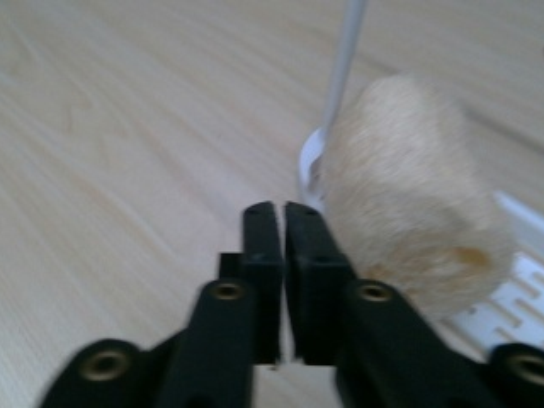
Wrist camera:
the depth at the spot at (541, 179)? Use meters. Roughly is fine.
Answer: about 0.21 m
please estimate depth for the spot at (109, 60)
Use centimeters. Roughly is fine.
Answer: about 26 cm
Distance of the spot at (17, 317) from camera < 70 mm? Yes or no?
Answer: no
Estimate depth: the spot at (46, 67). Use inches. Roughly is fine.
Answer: about 10 in
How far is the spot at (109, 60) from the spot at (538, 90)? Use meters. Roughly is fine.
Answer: about 0.29 m
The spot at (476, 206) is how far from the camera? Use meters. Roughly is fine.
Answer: about 0.12 m
